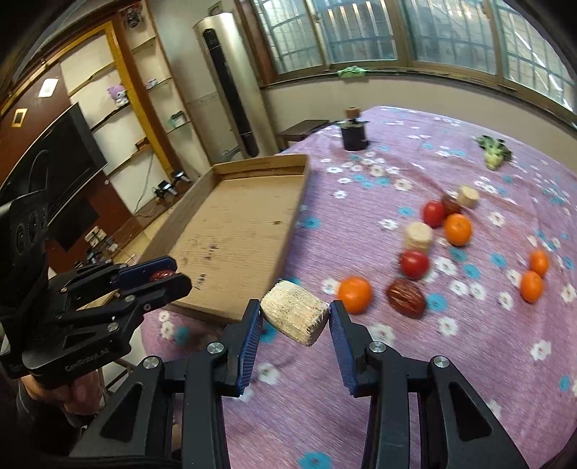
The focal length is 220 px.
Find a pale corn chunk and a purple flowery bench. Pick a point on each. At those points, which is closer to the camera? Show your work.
Pale corn chunk: at (295, 318), depth ≈ 10.6 cm
Purple flowery bench: at (414, 338), depth ≈ 16.3 cm
Compare the depths: 10.6 < 16.3
Closer: pale corn chunk
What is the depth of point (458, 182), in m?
0.28
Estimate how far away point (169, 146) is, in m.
1.62
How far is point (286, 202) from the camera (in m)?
0.34
